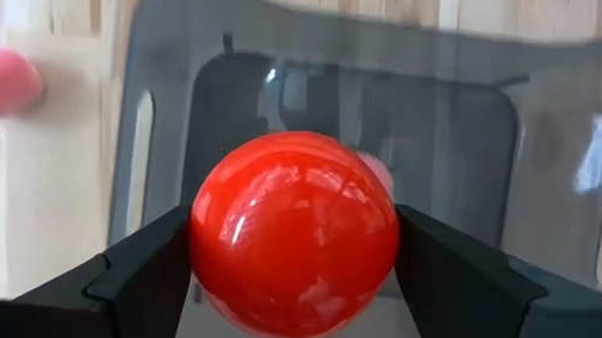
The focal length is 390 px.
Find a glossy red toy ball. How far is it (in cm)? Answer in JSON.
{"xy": [293, 224], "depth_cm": 8.7}
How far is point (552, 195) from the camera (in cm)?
21.4
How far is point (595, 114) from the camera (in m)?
0.213
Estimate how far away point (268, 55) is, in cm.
20.1
